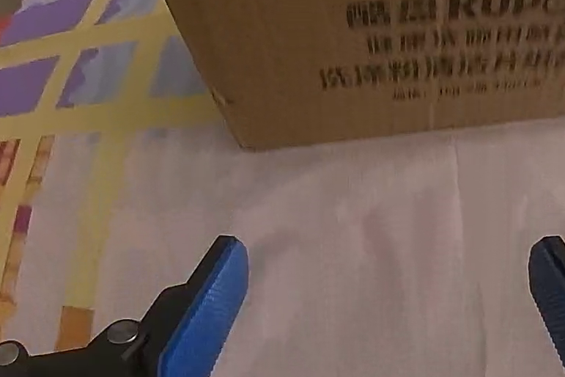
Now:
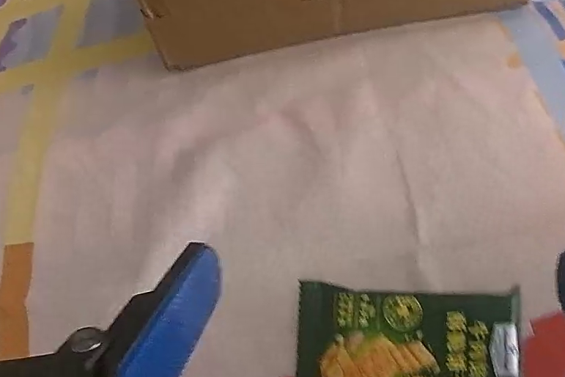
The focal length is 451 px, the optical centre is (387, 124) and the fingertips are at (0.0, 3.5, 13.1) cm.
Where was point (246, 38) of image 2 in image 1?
[330, 128]
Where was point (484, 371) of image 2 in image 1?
out of view
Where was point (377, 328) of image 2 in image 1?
out of view
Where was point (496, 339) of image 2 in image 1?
out of view
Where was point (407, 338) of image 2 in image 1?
out of view
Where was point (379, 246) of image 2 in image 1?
out of view
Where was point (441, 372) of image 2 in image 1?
out of view
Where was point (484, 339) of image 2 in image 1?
out of view
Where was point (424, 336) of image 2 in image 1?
out of view
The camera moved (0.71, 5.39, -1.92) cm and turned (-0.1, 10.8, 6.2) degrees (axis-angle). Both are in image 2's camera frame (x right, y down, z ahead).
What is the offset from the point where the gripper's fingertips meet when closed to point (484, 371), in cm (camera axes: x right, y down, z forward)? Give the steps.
In image 1: out of view, so can't triangulate
Depth by eye ≈ 14.6 cm
Right of the camera ≈ 3.5 cm
Down from the camera ≈ 9.1 cm
Offset = (right, down, depth) − fingertips = (3.5, 9.1, 14.6) − (0.0, 3.5, 13.1) = (3.5, 5.6, 1.5) cm
Between the fingers? no
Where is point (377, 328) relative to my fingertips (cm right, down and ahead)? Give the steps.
In image 1: out of view, so can't triangulate
Depth by eye ≈ 15.6 cm
Right of the camera ≈ -0.4 cm
Down from the camera ≈ 7.6 cm
Offset = (right, down, depth) − fingertips = (-0.4, 7.6, 15.6) − (0.0, 3.5, 13.1) = (-0.4, 4.1, 2.5) cm
Between the fingers? no
